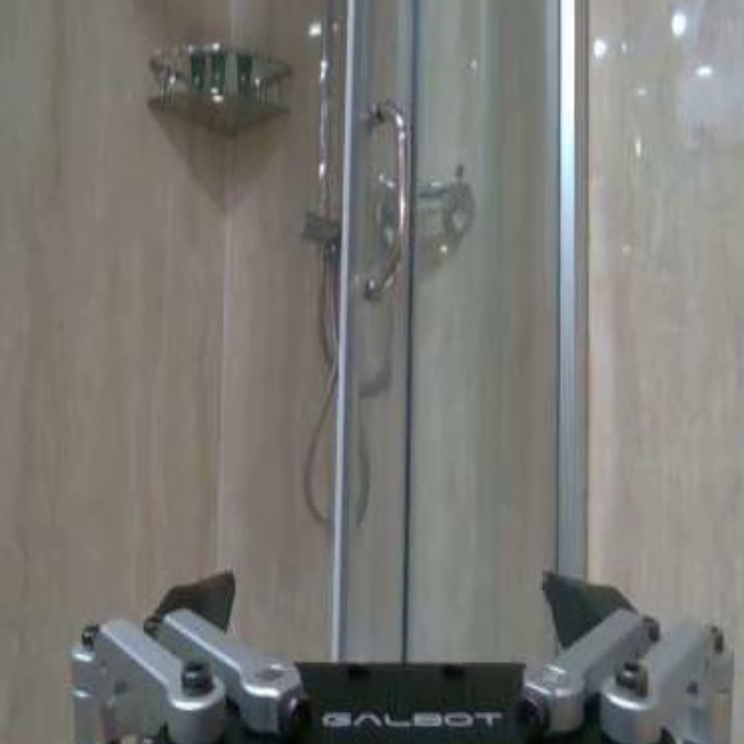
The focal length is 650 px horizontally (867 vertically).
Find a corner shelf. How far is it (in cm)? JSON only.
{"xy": [220, 86], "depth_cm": 144.9}
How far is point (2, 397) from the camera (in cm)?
120.1
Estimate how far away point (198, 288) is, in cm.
150.7
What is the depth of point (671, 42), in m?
0.90
